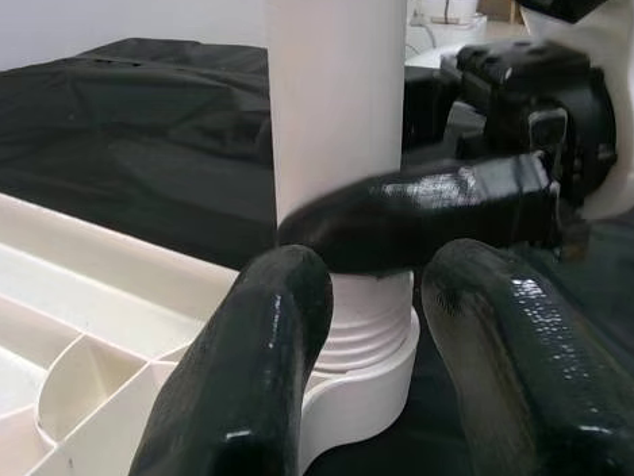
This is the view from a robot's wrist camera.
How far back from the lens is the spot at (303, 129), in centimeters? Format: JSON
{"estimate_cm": 14.2}
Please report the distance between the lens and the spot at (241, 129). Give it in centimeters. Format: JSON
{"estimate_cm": 40.4}
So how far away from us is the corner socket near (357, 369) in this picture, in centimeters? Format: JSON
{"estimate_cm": 16.6}
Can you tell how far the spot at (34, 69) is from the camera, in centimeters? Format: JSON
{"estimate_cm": 50.5}
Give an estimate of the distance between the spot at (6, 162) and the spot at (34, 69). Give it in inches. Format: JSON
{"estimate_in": 7.6}
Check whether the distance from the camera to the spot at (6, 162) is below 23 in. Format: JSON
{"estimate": true}
